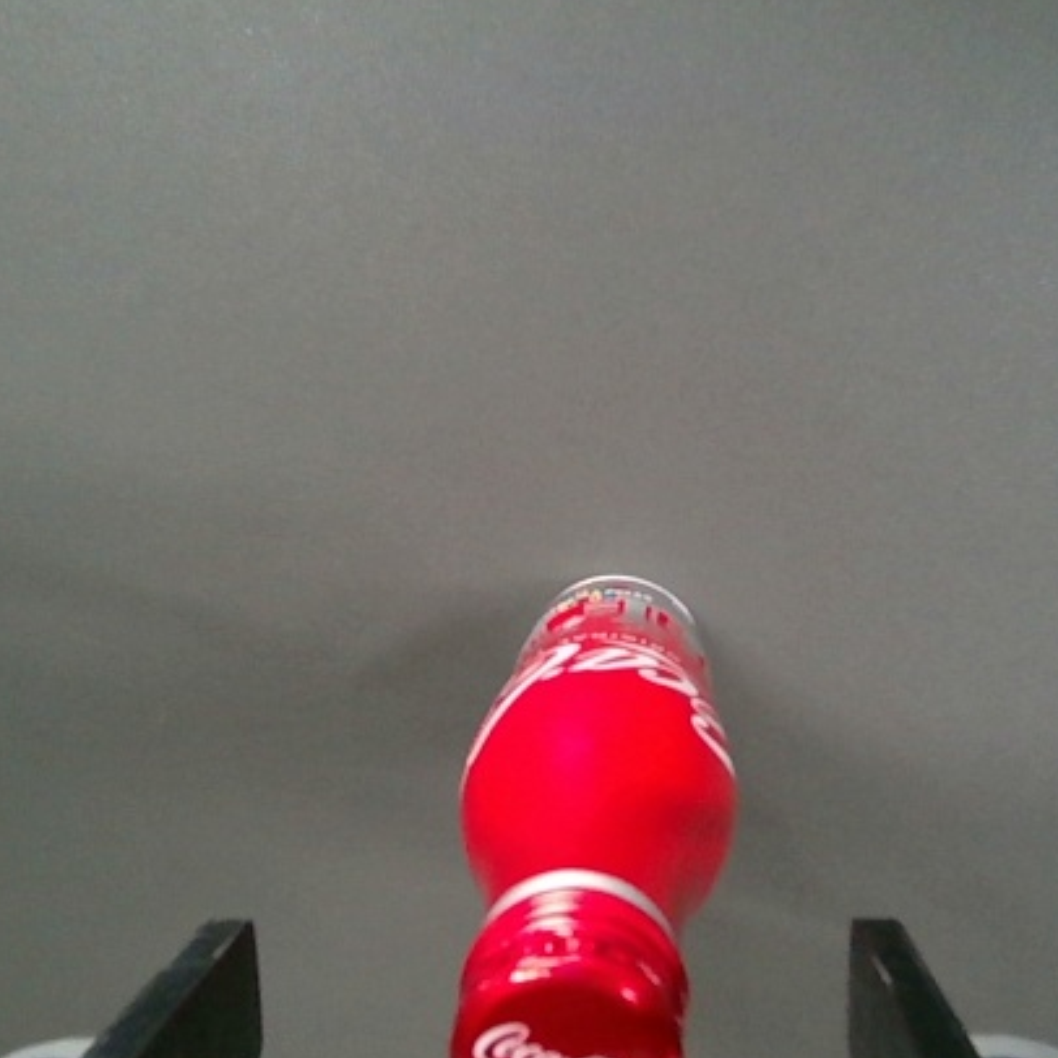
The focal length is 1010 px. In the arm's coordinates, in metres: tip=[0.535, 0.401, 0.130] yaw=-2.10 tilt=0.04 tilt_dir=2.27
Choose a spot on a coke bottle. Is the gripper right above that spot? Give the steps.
Coke bottle: pixel (590, 856)
Where the gripper would land: (542, 937)
Offset right in the image ≈ 0.007 m
Offset up in the image ≈ 0.012 m
Image right, in the arm's axes = (cos(yaw), sin(yaw)) = (cos(-2.10), sin(-2.10)) = (-0.505, -0.863)
Image up, in the arm's axes = (-sin(yaw), cos(yaw)) = (0.863, -0.505)
Move = offset right × image right + offset up × image up = 0.007 × (-0.505, -0.863) + 0.012 × (0.863, -0.505) = (0.007, -0.012) m
Target = tip + move = (0.535, 0.401) + (0.007, -0.012) = (0.542, 0.389) m
Distance to move = √(0.007² + (-0.012)²) = 0.014 m
Lined up (within 0.02 m)? 0.014 < 0.02, so yes
